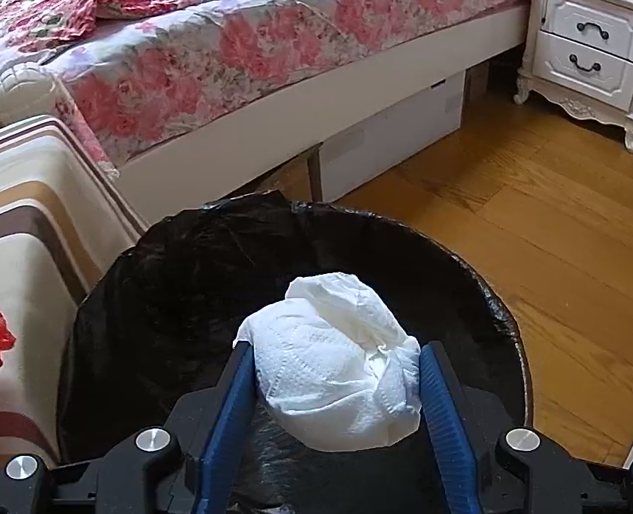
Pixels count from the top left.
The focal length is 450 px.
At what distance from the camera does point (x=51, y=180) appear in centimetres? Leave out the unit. 29
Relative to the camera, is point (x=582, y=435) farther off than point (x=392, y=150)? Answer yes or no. No
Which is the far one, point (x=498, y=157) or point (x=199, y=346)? point (x=498, y=157)
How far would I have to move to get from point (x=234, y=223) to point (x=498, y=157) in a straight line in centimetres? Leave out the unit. 125
